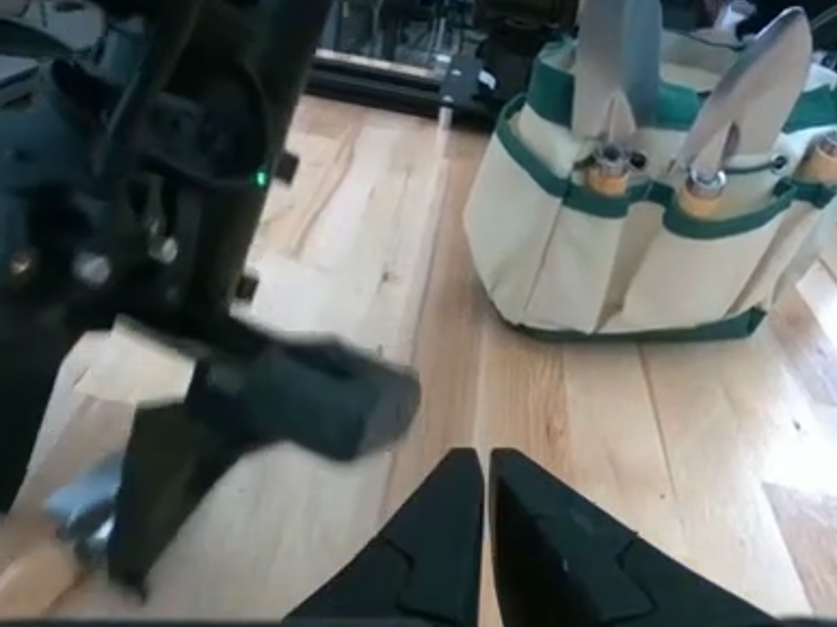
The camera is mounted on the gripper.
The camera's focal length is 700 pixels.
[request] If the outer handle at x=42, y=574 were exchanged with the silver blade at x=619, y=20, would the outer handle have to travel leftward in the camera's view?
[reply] No
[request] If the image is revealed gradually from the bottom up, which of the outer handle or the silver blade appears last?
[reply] The silver blade
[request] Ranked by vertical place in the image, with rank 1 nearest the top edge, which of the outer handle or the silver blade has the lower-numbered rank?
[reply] The silver blade
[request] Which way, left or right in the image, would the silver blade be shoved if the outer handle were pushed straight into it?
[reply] Right
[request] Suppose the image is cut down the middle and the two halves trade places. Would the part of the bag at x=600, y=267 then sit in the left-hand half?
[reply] Yes
